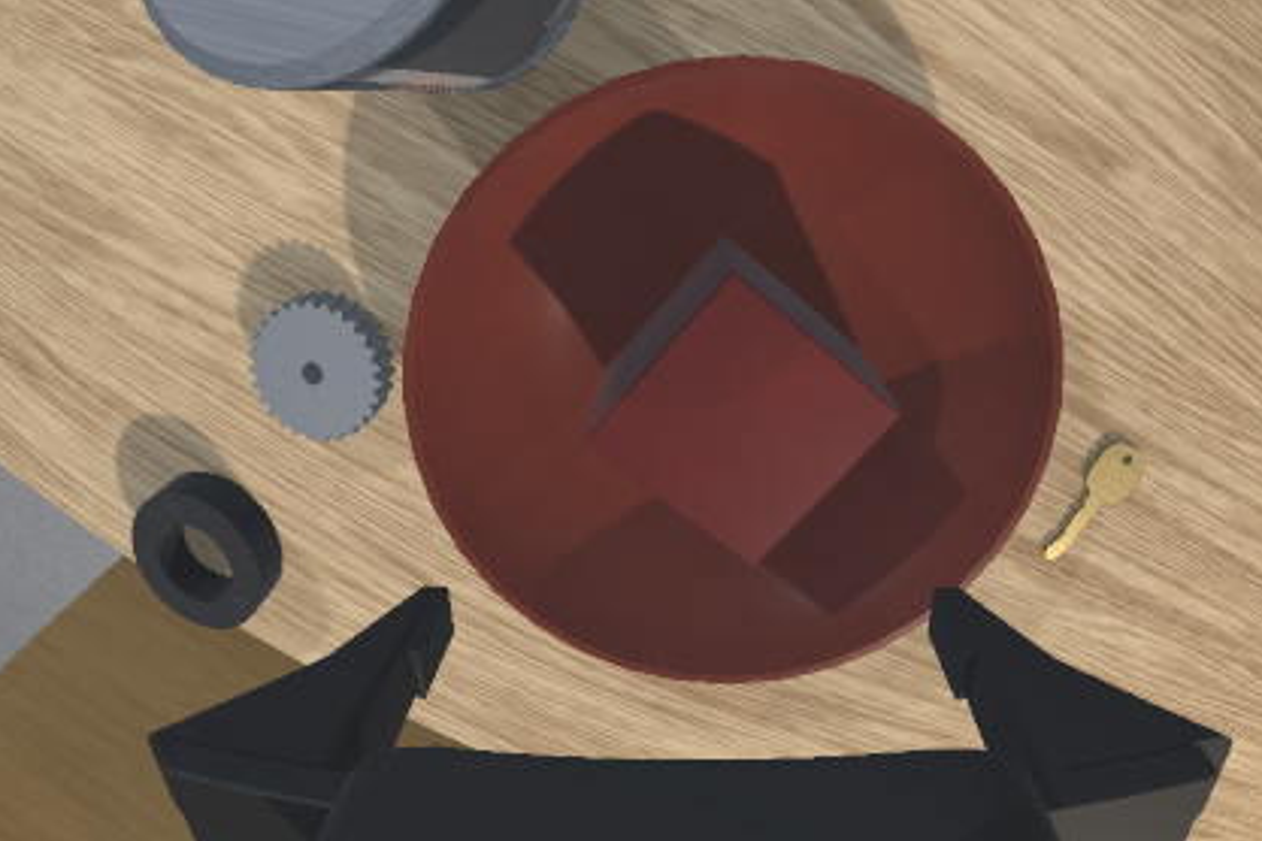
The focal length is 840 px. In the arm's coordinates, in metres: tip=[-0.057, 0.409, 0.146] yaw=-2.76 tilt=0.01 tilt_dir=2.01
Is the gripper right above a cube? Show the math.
Cube: pixel (739, 403)
Going straight down, the gripper lands at: (691, 444)
Error right in the picture ≈ 0.011 m
Error up in the picture ≈ 0.011 m
Picture right, in the arm's axes = (cos(yaw), sin(yaw)) = (cos(-2.76), sin(-2.76)) = (-0.928, -0.372)
Picture up, in the arm's axes = (-sin(yaw), cos(yaw)) = (0.372, -0.928)
Move = error right × picture right + error up × picture up = 0.011 × (-0.928, -0.372) + 0.011 × (0.372, -0.928) = (-0.006, -0.014) m
Goal = tip + move = (-0.057, 0.409) + (-0.006, -0.014) = (-0.063, 0.395) m
Length of the move = √((-0.006)² + (-0.014)²) = 0.015 m
Lined up (within 0.02 m)? 0.015 < 0.02, so yes
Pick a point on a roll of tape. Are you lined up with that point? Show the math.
Roll of tape: pixel (186, 573)
Going straight down, the gripper lands at: (691, 444)
Error right in the picture ≈ -0.187 m
Error up in the picture ≈ -0.079 m
Picture right, in the arm's axes = (cos(yaw), sin(yaw)) = (cos(-2.76), sin(-2.76)) = (-0.928, -0.372)
Picture up, in the arm's axes = (-sin(yaw), cos(yaw)) = (0.372, -0.928)
Move = error right × picture right + error up × picture up = -0.187 × (-0.928, -0.372) + (-0.079) × (0.372, -0.928) = (0.144, 0.143) m
Goal = tip + move = (-0.057, 0.409) + (0.144, 0.143) = (0.087, 0.552) m
Length of the move = √(0.144² + 0.143²) = 0.203 m
Lined up (within 0.02 m)? 0.203 ≥ 0.02, so no
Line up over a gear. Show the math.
Gear: pixel (343, 361)
Going straight down, the gripper lands at: (691, 444)
Error right in the picture ≈ -0.104 m
Error up in the picture ≈ 0.006 m
Picture right, in the arm's axes = (cos(yaw), sin(yaw)) = (cos(-2.76), sin(-2.76)) = (-0.928, -0.372)
Picture up, in the arm's axes = (-sin(yaw), cos(yaw)) = (0.372, -0.928)
Move = error right × picture right + error up × picture up = -0.104 × (-0.928, -0.372) + 0.006 × (0.372, -0.928) = (0.099, 0.033) m
Goal = tip + move = (-0.057, 0.409) + (0.099, 0.033) = (0.042, 0.442) m
Length of the move = √(0.099² + 0.033²) = 0.104 m
Already lined up (within 0.02 m)? 0.104 ≥ 0.02, so no
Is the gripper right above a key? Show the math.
Key: pixel (1103, 485)
Going straight down, the gripper lands at: (691, 444)
Error right in the picture ≈ 0.140 m
Error up in the picture ≈ -0.043 m
Picture right, in the arm's axes = (cos(yaw), sin(yaw)) = (cos(-2.76), sin(-2.76)) = (-0.928, -0.372)
Picture up, in the arm's axes = (-sin(yaw), cos(yaw)) = (0.372, -0.928)
Move = error right × picture right + error up × picture up = 0.140 × (-0.928, -0.372) + (-0.043) × (0.372, -0.928) = (-0.146, -0.012) m
Goal = tip + move = (-0.057, 0.409) + (-0.146, -0.012) = (-0.203, 0.397) m
Length of the move = √((-0.146)² + (-0.012)²) = 0.146 m
Lined up (within 0.02 m)? 0.146 ≥ 0.02, so no
